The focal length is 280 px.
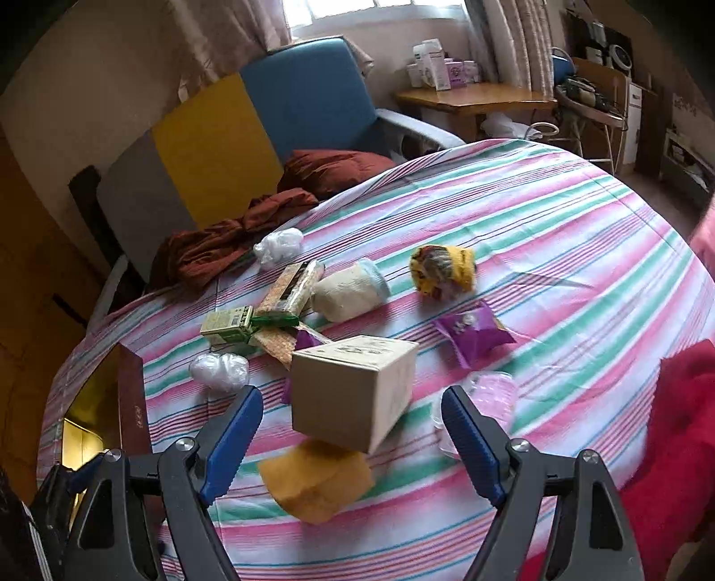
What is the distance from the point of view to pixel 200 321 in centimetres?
35.8

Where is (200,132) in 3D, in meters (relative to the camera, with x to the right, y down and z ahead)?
(-0.505, -0.603, 0.675)

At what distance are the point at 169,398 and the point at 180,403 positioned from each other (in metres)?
0.029

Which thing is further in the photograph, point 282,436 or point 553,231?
point 553,231

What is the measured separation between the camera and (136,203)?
74.3 cm

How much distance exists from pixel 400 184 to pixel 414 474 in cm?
41.9

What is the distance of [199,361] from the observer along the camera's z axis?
0.848 ft

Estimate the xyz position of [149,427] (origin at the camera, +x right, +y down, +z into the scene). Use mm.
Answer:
(-269, 153, 270)

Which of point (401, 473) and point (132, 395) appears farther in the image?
point (132, 395)

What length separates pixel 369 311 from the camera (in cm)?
28.8

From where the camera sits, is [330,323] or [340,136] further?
[340,136]

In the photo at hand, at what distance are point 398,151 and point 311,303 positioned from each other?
3.824 feet

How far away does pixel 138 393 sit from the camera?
0.292 metres

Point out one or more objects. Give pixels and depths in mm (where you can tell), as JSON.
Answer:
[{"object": "gold tray", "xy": [83, 429]}, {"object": "cardboard box", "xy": [358, 393], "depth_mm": 133}, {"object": "yellow sponge", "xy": [317, 481], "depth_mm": 136}, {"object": "striped table", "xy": [559, 233], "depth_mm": 272}]

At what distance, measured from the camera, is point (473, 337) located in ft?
0.667

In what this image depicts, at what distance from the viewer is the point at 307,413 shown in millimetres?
147

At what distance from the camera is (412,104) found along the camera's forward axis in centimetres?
81.9

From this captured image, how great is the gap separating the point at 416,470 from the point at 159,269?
0.544 metres
